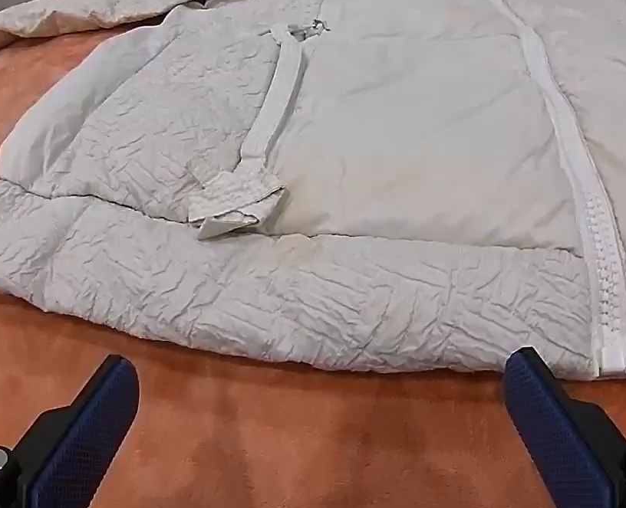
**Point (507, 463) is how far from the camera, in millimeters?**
143

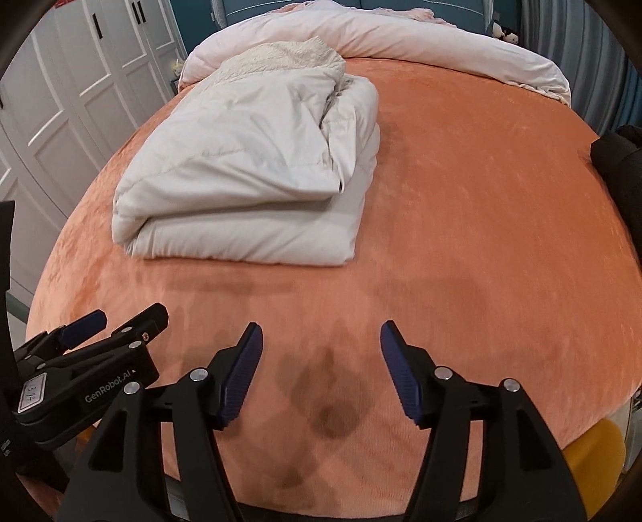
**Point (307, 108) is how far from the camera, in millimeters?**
182

